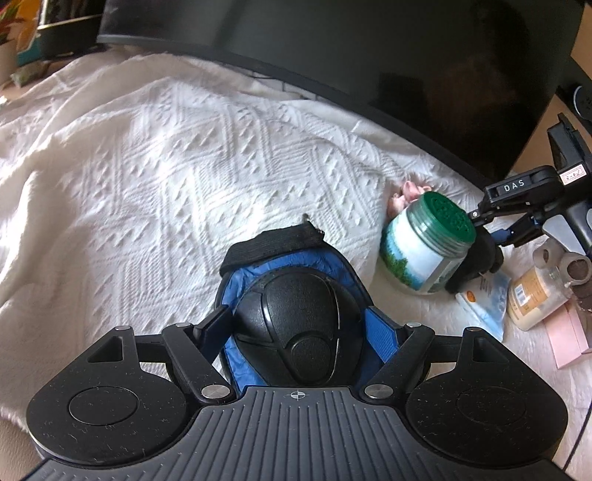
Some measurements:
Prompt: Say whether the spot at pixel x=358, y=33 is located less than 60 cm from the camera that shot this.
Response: yes

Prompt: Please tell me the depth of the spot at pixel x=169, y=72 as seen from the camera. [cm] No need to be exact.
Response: 29 cm

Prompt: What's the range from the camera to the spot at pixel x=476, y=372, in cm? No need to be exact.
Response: 6 cm

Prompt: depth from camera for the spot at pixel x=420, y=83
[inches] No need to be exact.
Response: 10 in

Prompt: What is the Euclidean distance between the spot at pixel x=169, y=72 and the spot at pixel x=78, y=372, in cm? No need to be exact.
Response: 37 cm

